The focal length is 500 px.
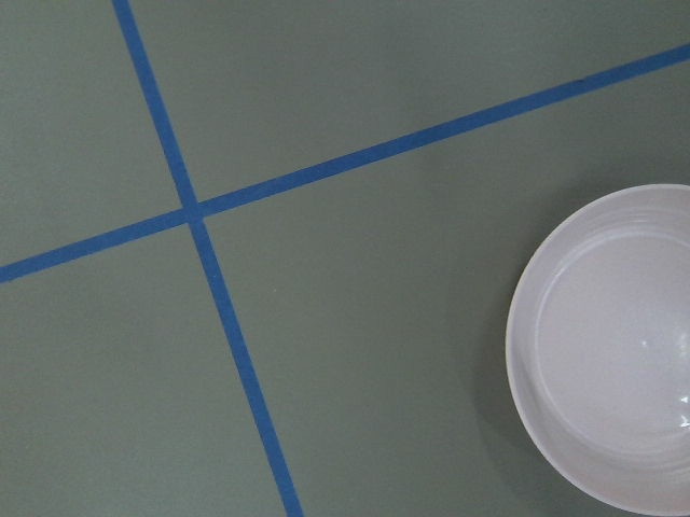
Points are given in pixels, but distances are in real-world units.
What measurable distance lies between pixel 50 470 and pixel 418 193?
0.289 meters

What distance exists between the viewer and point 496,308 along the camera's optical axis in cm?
31.5

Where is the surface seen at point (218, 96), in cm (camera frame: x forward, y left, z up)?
(31.3, 7.9, 10.3)

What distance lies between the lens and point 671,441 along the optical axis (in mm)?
310

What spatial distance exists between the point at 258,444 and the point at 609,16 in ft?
1.147

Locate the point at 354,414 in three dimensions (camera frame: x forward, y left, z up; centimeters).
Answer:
(31.5, -0.6, -9.7)

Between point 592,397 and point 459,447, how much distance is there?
8.7 cm

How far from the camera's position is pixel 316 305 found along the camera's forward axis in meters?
0.314

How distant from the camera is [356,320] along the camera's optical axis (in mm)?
314

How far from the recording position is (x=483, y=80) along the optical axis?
0.315 meters

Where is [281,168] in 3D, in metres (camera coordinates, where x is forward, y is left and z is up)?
(0.313, 0.040, 0.058)

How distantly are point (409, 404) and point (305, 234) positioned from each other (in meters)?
0.125

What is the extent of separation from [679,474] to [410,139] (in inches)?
10.43

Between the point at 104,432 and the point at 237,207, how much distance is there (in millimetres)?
164

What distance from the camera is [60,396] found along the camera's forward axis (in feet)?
1.023

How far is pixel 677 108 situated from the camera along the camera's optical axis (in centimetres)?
31.6

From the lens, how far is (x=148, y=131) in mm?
312

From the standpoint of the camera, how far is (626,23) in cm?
31.6
